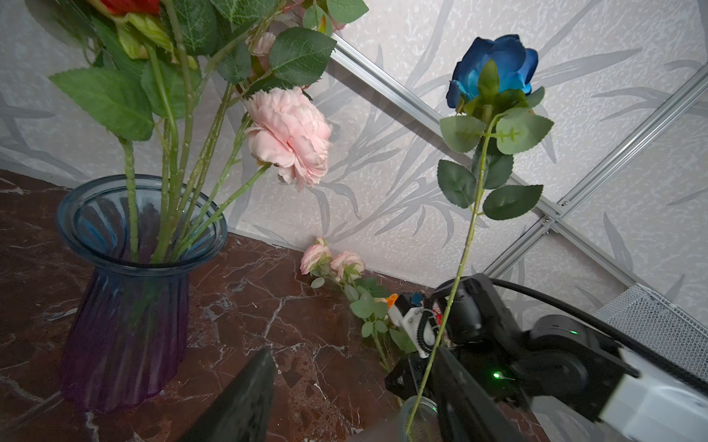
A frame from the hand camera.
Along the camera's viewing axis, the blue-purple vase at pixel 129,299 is 19.6 cm out.
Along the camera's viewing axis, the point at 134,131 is 15.4 cm out.
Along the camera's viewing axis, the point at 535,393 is 24.4 cm out.
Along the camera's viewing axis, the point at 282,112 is 17.9 cm out.
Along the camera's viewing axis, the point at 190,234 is 22.0 cm out.
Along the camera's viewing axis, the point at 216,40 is 15.9 cm out.
